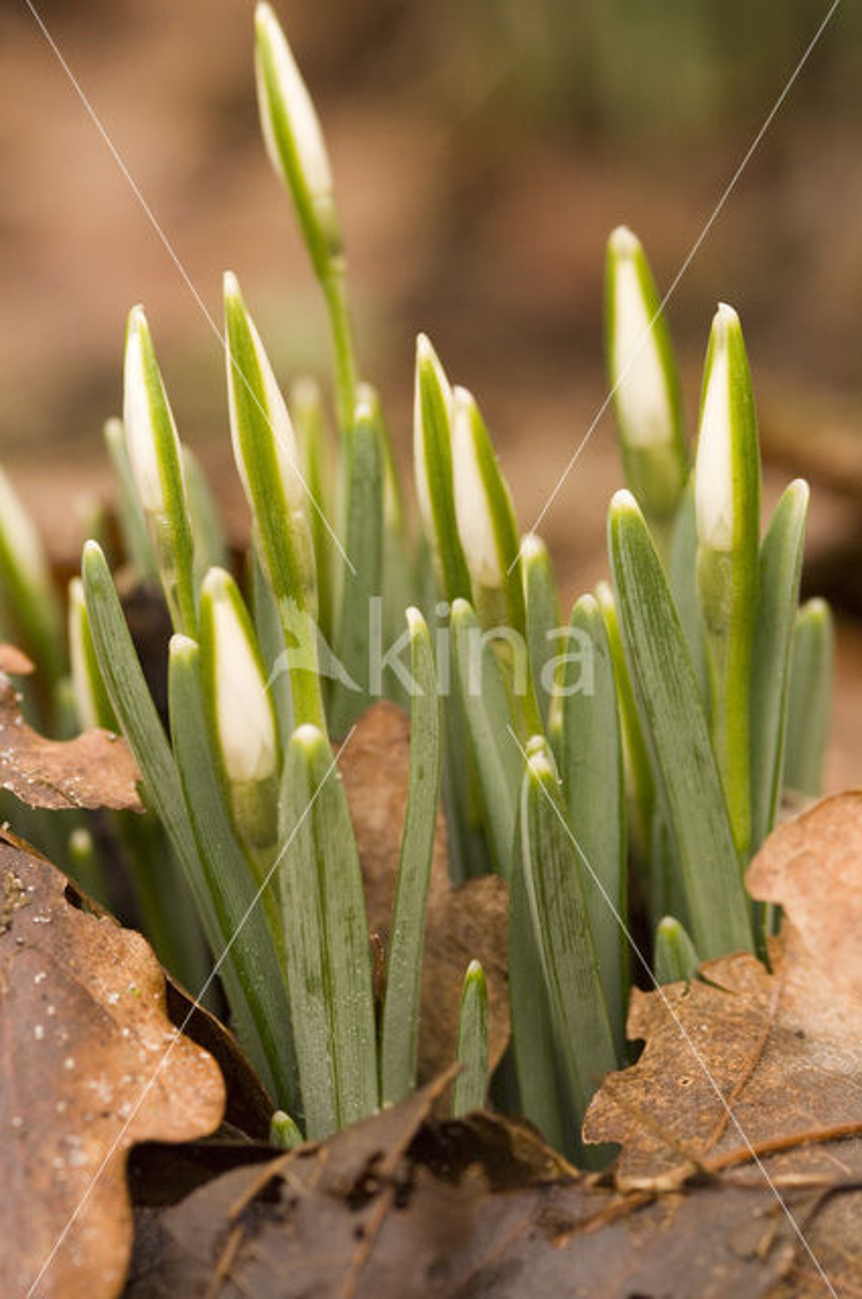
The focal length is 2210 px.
Width-wise, the white flower bud @ 264,408 comes in at 0.5 centimetres.
The longest visible dimension of the white flower bud @ 264,408 is 2.3 centimetres.
The longest measurement of the snowdrop bud @ 266,453 is around 3.2 centimetres.
Between the white flower bud @ 264,408 and the snowdrop bud @ 266,453, the distance is 0.4 centimetres.
